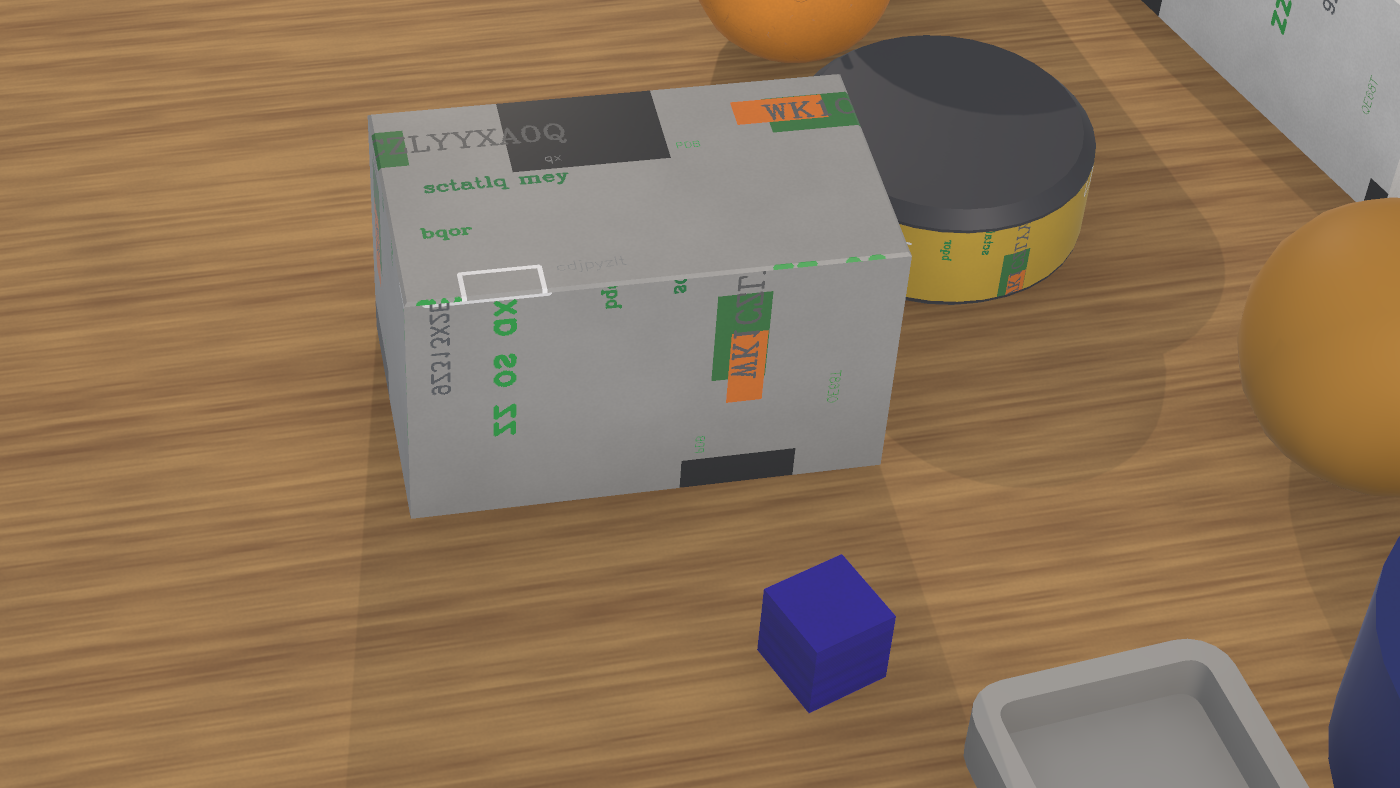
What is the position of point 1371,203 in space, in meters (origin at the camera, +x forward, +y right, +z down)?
(0.668, 0.171, -0.048)

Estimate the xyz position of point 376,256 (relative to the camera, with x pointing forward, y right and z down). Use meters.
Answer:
(0.682, -0.084, -0.036)

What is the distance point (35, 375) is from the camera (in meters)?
0.69

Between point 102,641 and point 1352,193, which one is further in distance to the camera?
point 1352,193

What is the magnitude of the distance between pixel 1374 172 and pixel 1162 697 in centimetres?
20.5

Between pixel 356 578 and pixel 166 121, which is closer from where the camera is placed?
pixel 356 578

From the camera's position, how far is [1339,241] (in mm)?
655

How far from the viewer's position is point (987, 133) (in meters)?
0.73

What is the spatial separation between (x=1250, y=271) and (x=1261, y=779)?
190 mm

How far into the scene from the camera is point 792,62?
0.79 metres

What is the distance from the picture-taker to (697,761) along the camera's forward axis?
0.61 m

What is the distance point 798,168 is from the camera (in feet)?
2.14

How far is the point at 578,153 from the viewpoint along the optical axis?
65.2cm

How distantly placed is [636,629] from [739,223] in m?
0.10

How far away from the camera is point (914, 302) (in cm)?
73.0

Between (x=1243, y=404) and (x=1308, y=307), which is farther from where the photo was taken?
(x=1243, y=404)

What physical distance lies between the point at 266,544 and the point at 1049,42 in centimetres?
31.0
